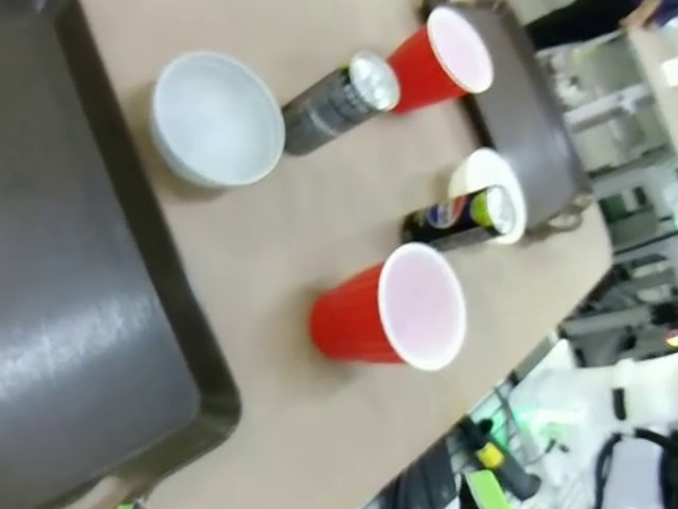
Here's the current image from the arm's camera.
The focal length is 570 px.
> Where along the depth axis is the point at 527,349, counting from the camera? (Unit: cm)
73.0 cm
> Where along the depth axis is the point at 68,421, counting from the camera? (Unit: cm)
35.5 cm
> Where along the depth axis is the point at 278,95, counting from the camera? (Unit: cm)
56.0 cm
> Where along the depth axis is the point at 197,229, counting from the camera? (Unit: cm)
46.7 cm
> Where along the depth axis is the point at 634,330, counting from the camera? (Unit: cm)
226.3 cm
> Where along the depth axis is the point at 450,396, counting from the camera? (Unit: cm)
61.0 cm
